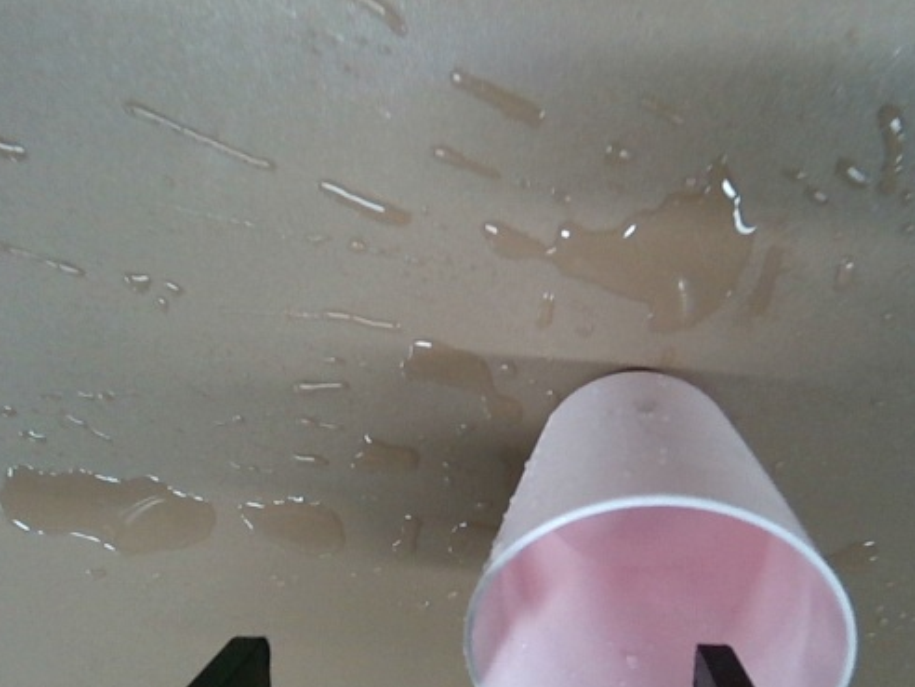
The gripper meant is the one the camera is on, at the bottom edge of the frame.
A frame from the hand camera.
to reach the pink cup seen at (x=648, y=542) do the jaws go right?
yes
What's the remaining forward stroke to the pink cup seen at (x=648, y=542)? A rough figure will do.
5 cm
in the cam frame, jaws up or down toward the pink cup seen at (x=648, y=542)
up
